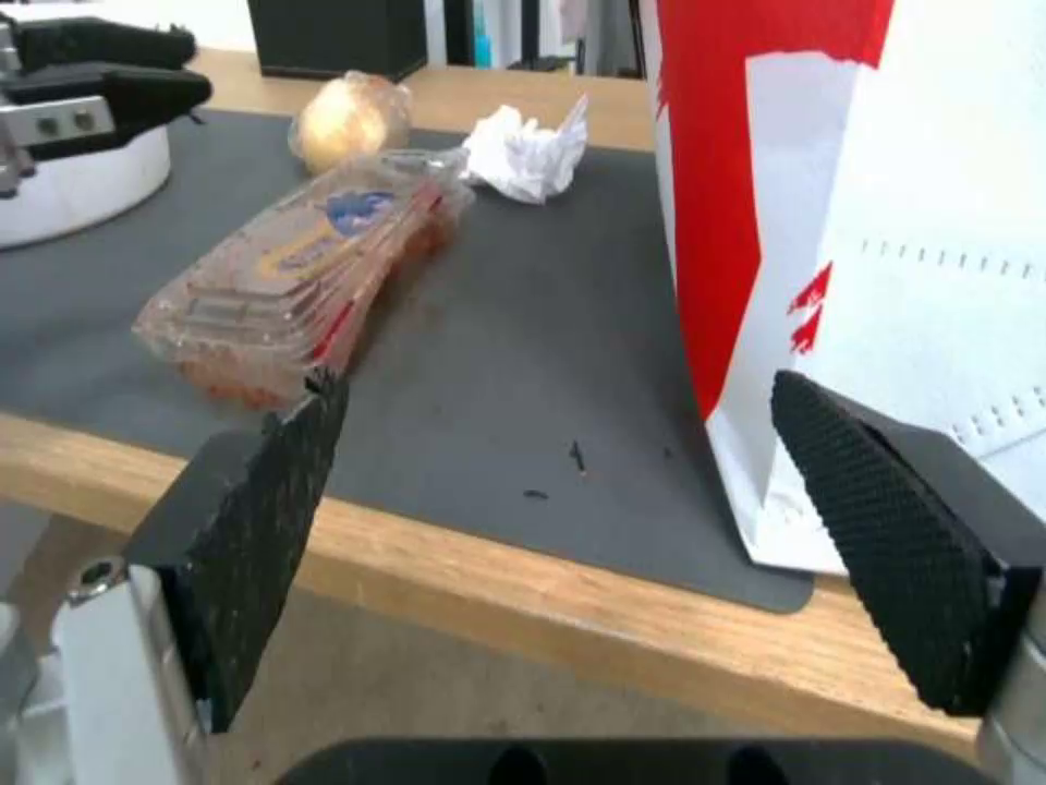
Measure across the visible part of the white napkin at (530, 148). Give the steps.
Real size ≈ 10.3 cm
Edge pixels: (463, 146), (583, 150)
Apparent size = √((583 - 463)² + (150 - 146)²) = 120 px
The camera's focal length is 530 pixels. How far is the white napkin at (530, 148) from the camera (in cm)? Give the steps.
Depth = focal length × real size / apparent size = 530 × 10.3 / 120 = 45.5 cm
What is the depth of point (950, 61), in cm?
13.6
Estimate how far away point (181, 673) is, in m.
0.07
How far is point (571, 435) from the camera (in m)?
0.26
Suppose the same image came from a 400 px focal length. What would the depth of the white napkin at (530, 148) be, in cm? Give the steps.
Depth = focal length × real size / apparent size = 400 × 10.3 / 120 = 34.3 cm
